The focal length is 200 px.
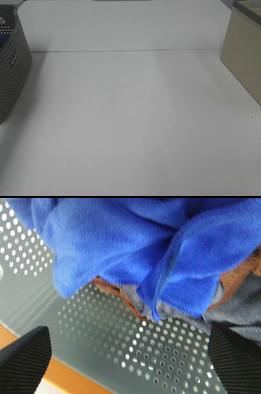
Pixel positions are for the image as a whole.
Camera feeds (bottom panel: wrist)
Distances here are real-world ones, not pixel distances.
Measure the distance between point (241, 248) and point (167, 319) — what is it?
0.158 metres

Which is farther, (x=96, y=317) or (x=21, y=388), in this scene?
(x=96, y=317)

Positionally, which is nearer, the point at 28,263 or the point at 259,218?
the point at 259,218

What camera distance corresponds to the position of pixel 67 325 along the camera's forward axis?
27.7 centimetres

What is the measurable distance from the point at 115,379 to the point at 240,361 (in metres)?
0.171

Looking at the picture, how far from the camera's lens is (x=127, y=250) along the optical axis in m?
0.159

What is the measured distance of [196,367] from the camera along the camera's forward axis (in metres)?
0.235

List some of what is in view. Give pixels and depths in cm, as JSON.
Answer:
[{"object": "rusty brown cloth", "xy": [241, 276], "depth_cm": 18.2}, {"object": "perforated wall", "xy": [122, 341], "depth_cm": 26.2}, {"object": "towel", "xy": [134, 247], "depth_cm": 15.7}, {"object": "grey cloth", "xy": [241, 312], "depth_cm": 20.1}]

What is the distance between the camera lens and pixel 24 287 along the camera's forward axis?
0.905 ft

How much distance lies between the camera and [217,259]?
0.152 metres

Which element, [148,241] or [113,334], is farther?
[113,334]

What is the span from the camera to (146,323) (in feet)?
0.916

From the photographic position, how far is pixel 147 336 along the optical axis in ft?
0.874

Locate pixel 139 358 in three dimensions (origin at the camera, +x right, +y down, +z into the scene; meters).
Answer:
(0.013, 0.087, 0.247)

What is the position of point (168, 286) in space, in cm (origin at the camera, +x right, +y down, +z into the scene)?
(3.8, 0.0, 19.9)

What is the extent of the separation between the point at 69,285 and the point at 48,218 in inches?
2.44

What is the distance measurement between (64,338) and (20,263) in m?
0.114

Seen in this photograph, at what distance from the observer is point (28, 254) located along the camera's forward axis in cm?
27.0
